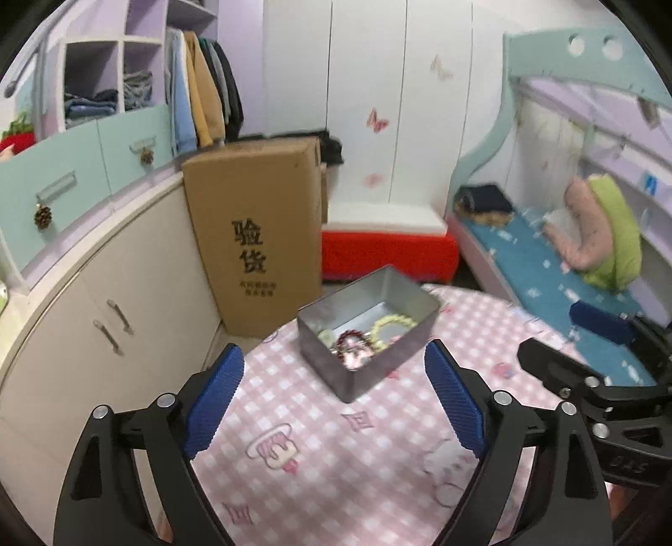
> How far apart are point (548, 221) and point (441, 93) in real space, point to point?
98.6 cm
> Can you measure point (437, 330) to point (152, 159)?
93.7 cm
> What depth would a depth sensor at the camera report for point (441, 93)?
108.8 cm
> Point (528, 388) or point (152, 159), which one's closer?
point (528, 388)
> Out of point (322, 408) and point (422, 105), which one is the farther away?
point (422, 105)
